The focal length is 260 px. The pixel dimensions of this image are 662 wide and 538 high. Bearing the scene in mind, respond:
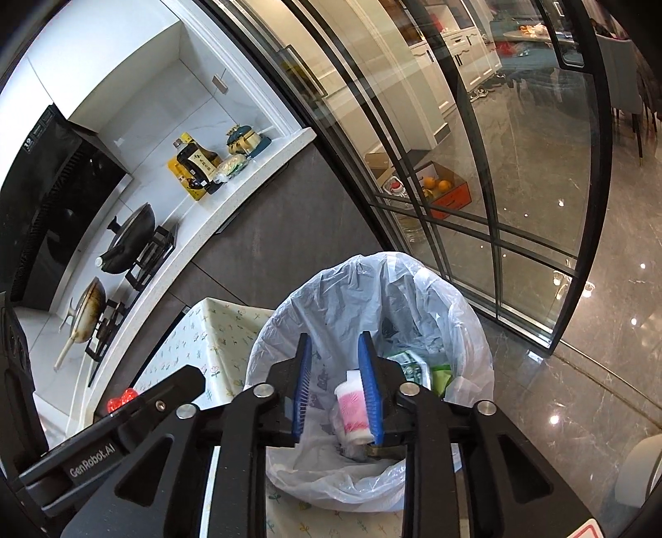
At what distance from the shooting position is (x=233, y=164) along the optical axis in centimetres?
80.4

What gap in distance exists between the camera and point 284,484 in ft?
0.523

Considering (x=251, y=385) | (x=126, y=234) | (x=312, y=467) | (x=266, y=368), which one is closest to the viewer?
(x=312, y=467)

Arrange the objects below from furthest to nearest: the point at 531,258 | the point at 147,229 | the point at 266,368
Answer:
1. the point at 147,229
2. the point at 531,258
3. the point at 266,368

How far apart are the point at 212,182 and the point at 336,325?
2.584 feet

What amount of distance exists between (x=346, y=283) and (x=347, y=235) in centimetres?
62.6

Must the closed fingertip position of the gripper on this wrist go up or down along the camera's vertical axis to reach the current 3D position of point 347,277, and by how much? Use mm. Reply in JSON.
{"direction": "up", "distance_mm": 38}

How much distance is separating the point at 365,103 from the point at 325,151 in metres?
0.275

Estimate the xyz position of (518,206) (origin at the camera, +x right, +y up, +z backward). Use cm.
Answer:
(39.5, 15.3, -42.7)

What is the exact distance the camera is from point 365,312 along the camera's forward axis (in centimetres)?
34.9

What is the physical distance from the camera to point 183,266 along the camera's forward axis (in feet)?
2.093

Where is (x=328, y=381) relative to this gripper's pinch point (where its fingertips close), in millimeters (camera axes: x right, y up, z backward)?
(-9, -134, -271)

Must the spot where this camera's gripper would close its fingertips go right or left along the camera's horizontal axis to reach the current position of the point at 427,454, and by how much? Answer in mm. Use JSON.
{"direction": "right", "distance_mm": 23}

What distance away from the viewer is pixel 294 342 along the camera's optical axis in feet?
1.115

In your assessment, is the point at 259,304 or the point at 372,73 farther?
the point at 259,304

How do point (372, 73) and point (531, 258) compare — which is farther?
point (531, 258)

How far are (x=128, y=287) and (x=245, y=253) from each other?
818 millimetres

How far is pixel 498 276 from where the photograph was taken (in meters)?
0.659

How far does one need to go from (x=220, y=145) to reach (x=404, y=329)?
1.168 meters

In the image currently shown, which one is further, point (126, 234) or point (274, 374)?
point (126, 234)

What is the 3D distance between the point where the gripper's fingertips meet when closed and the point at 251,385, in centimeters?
19.1

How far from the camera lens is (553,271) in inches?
17.62

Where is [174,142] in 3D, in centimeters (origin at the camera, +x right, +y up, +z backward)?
(-59.6, 51.0, -73.4)

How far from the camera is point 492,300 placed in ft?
2.574

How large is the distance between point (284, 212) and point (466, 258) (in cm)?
59.3

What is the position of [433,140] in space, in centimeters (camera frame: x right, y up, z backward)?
(22.0, 30.2, -47.2)

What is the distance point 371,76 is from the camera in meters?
0.427
